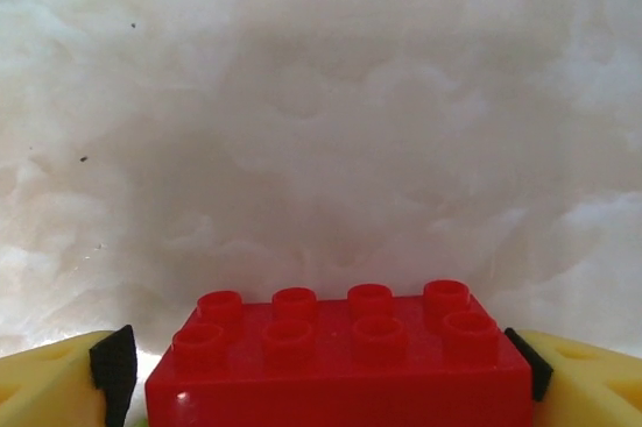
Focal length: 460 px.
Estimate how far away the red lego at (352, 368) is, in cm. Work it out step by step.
True span ≈ 6.2 cm
Edges: (156, 368), (529, 368)
Apparent span = 529 - 156 = 373 px
Distance = focal length * true span / apparent span = 460 * 6.2 / 373 = 7.6 cm
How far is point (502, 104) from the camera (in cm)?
9.8
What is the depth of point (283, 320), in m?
0.085
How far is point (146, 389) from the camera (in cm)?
7.4
